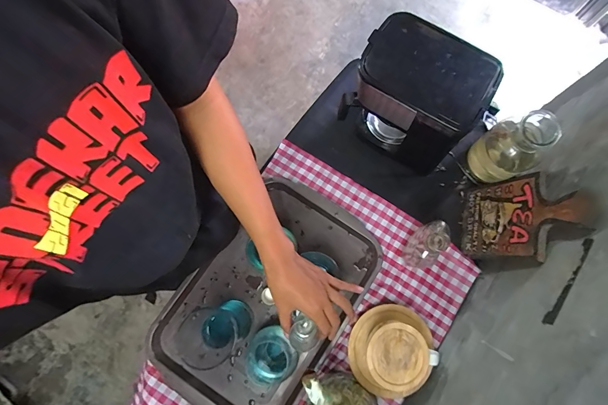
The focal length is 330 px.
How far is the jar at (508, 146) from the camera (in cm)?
62.9
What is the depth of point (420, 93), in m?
0.534
